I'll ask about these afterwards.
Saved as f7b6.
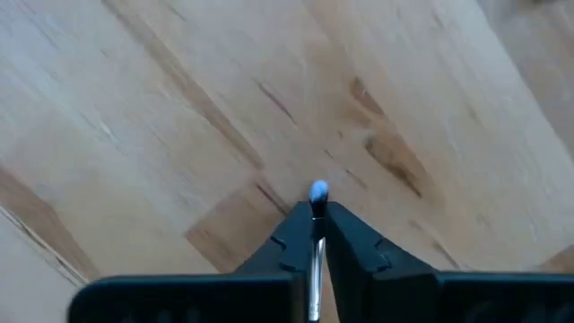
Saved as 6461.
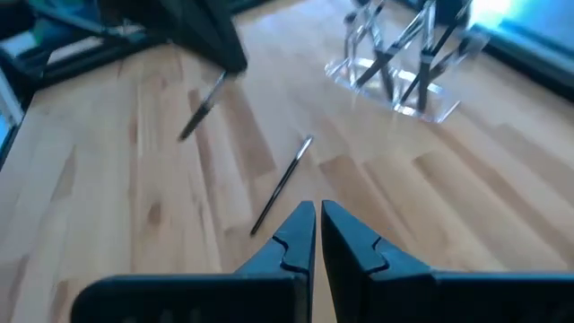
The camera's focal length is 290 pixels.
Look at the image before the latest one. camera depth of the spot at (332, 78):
8.6 centimeters.
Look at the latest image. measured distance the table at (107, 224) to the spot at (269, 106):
25.1 centimeters.
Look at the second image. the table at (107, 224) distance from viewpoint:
34.1 centimeters.
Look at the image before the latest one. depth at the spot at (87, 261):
9.4 centimeters.
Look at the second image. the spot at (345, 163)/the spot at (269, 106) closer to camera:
The spot at (345, 163).
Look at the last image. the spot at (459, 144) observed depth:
30.9 centimeters.
